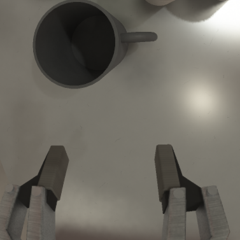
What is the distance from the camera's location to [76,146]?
1.075 ft

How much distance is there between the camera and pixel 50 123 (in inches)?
12.43

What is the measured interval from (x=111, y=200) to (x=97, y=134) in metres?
0.16

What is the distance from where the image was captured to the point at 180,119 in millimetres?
282

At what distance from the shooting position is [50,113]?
307 millimetres

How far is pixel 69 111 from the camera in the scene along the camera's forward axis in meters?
0.30

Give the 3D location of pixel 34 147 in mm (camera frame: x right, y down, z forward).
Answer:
(-172, 54, 343)

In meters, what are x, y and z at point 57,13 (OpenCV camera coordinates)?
(-0.063, -0.108, 0.159)

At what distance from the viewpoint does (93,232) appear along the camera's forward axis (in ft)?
1.44

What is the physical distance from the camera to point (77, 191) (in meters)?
0.38

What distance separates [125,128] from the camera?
0.30 m

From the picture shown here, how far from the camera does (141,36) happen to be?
0.528ft

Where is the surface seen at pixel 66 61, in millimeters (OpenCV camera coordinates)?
(-69, -75, 226)
